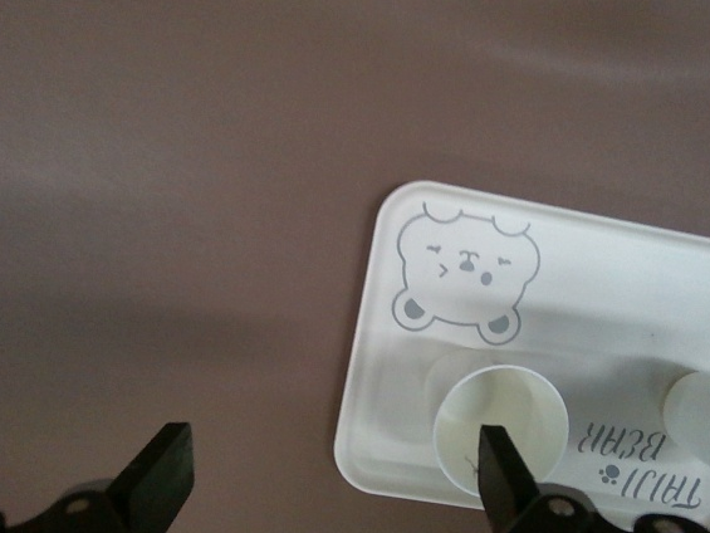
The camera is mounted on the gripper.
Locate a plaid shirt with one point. Plaid shirt not visible.
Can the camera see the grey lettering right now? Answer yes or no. Yes.
